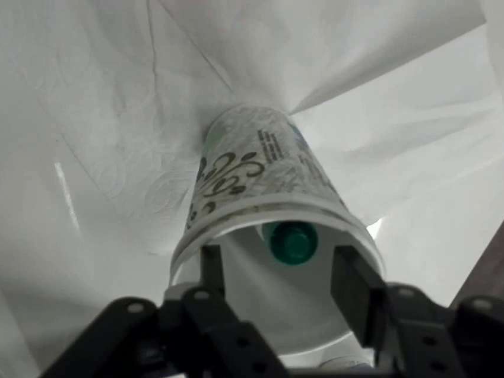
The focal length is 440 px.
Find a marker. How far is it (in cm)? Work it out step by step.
Position in the image: (292, 243)
Edges: (267, 243), (317, 243)
Apparent size = 317 - 267 = 50 px
Actual size ~ 2.1 cm
Depth = focal length * actual size / apparent size = 440 * 2.1 / 50 = 18.5 cm
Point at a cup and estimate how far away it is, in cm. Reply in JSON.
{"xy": [257, 174], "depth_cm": 17.9}
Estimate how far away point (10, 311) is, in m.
0.383
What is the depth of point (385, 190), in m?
0.305
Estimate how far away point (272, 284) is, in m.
0.230
